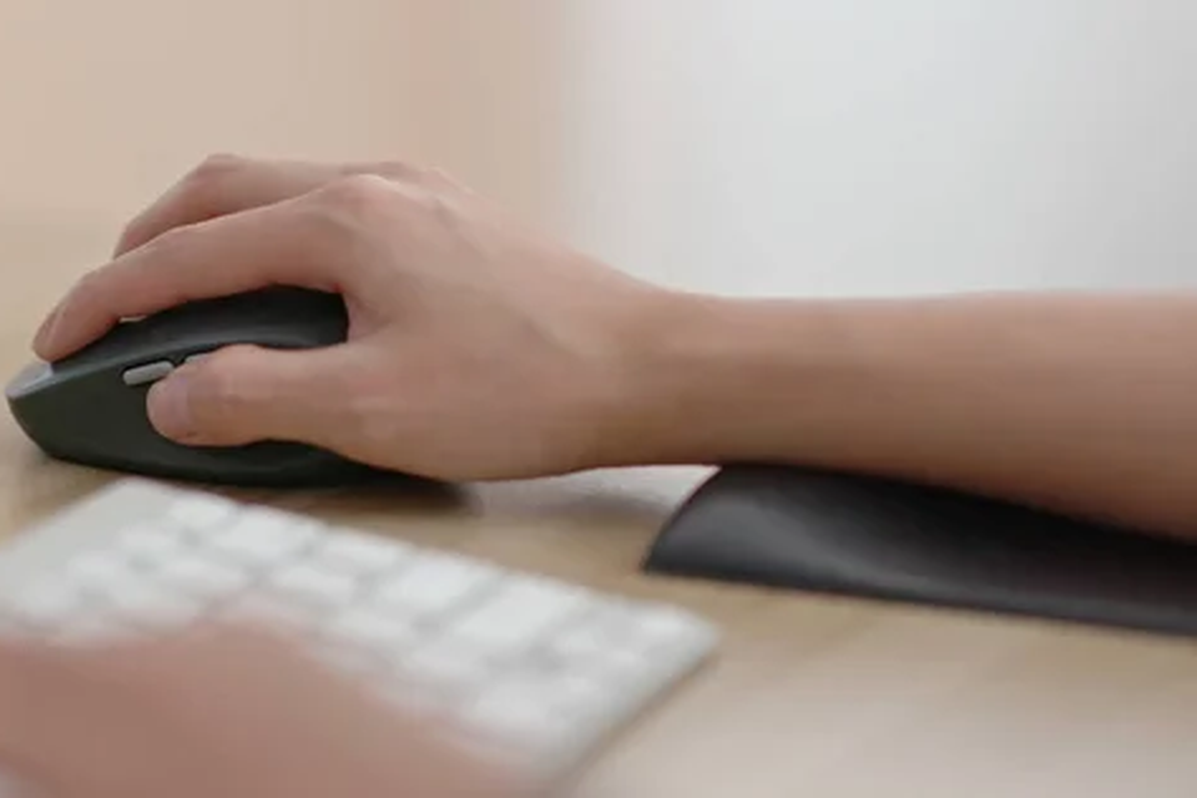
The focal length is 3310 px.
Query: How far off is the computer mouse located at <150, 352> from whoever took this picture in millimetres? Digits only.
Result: 778
